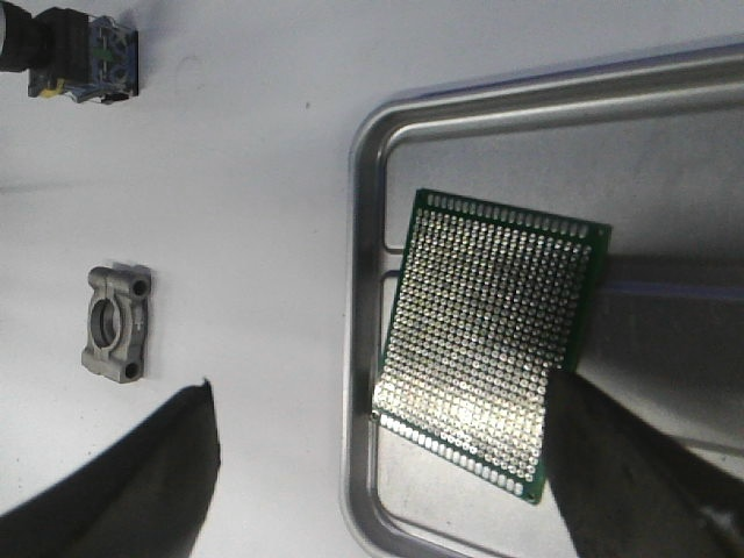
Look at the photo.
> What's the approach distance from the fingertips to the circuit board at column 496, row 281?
58 millimeters
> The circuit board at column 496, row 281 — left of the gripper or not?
No
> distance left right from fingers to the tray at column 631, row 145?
Right 64 millimeters
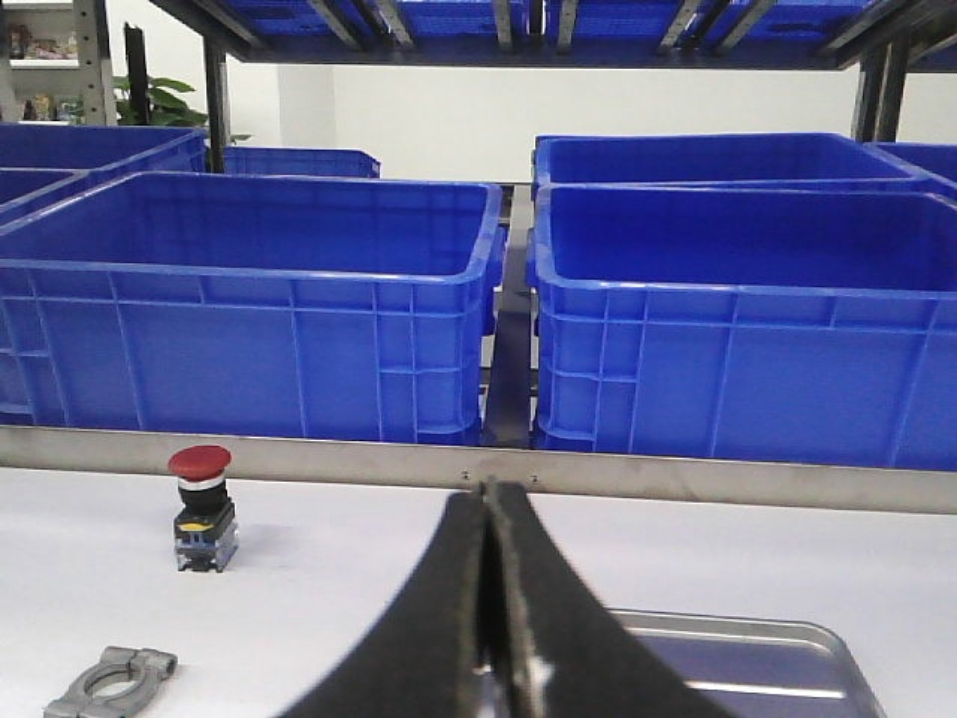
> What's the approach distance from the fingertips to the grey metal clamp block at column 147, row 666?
206 millimeters
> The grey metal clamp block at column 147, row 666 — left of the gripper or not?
Yes
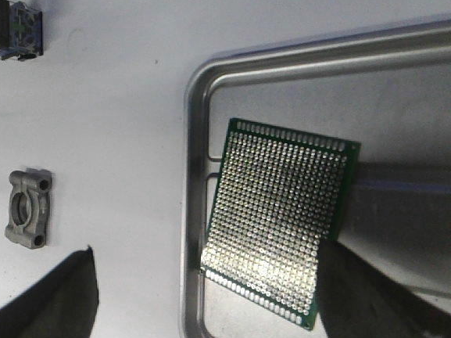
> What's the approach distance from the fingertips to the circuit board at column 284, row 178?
58 millimeters
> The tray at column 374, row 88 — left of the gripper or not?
No
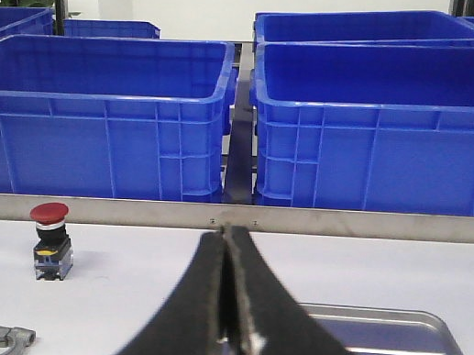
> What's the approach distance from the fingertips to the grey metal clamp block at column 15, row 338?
203 millimeters
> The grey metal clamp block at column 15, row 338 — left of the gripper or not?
Yes
